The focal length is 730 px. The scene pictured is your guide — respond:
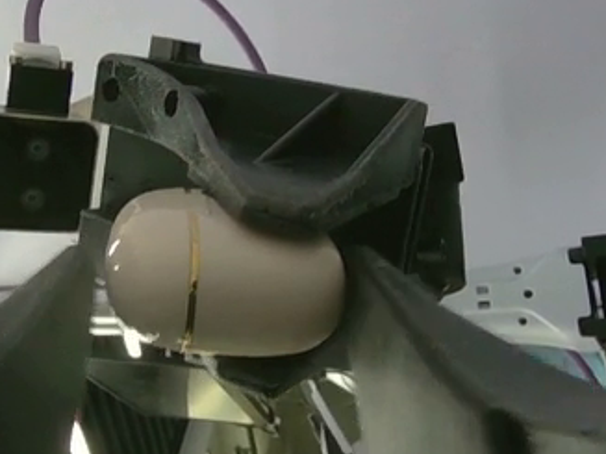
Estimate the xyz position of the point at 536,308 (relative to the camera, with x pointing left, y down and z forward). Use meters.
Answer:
(-0.153, 0.053, 0.504)

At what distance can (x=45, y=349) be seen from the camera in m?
0.108

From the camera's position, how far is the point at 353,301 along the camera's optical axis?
0.469 ft

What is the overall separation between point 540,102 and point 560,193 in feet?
0.371

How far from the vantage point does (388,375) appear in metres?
0.119

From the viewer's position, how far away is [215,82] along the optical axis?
0.208 metres

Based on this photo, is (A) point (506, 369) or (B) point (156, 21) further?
(B) point (156, 21)

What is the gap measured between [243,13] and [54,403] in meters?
0.686

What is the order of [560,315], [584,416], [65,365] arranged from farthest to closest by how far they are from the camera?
[560,315]
[65,365]
[584,416]

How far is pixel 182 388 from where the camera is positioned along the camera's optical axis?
0.756 meters

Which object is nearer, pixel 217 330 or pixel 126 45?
pixel 217 330

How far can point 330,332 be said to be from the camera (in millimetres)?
135

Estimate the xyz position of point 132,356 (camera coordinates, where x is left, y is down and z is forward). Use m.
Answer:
(0.173, 0.130, 0.732)

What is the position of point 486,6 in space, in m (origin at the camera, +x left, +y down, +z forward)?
(-0.183, -0.221, 0.726)

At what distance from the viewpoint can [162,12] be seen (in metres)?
0.758

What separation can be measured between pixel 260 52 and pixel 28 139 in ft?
1.816

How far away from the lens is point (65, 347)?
0.403 ft

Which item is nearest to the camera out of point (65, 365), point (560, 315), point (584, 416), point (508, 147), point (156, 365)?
point (584, 416)

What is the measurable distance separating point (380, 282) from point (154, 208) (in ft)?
0.138

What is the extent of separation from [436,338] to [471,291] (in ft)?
1.447

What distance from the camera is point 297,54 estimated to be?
0.772m

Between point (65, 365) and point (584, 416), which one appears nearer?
point (584, 416)

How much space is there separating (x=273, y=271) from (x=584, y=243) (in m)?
0.420
